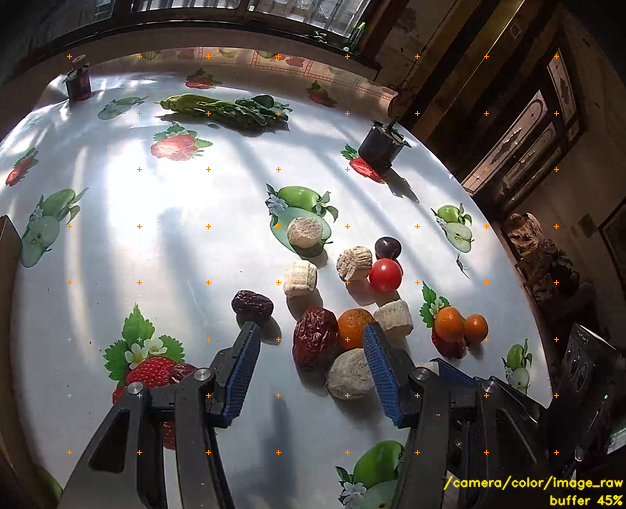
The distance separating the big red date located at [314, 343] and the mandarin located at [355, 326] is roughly 31 mm.
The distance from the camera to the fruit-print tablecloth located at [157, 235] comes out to 158 mm.
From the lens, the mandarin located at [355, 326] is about 154 mm away.
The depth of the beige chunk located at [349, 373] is 131 mm.
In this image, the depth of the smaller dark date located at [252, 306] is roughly 143 mm.
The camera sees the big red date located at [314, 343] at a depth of 140 mm.
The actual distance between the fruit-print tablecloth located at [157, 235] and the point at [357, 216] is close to 199 mm.
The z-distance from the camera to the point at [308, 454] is 117 mm.
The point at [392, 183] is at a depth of 337 mm.
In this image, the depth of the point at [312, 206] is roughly 238 mm.
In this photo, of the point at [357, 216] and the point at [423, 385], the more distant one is the point at [357, 216].
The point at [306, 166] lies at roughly 273 mm from the camera.
